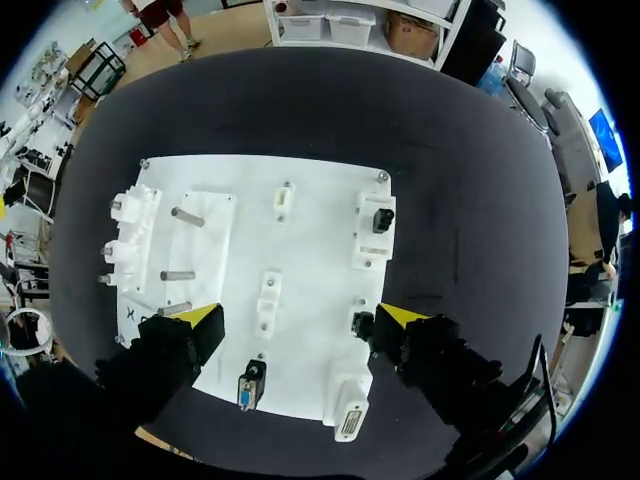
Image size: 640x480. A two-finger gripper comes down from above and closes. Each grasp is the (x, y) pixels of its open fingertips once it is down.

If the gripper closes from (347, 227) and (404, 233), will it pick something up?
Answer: Yes

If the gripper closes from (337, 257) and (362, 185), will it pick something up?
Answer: No

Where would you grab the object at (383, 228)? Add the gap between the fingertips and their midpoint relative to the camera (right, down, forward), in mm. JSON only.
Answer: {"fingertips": [[353, 199], [403, 244]], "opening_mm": 51, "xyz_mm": [53, -9, 152]}

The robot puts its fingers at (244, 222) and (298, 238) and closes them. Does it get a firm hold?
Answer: No

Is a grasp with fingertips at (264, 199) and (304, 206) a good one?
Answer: Yes

